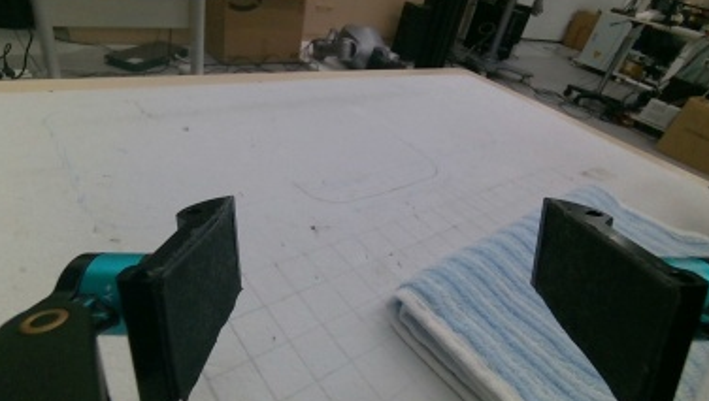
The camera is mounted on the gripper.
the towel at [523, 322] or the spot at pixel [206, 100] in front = towel at [523, 322]
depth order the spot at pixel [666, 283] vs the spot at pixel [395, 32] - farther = spot at pixel [395, 32]
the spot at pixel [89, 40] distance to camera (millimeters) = 2161
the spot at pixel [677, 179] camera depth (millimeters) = 499
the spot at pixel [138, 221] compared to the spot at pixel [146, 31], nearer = spot at pixel [138, 221]
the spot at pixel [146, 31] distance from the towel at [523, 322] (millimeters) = 2540
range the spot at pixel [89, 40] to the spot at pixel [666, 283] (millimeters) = 2709
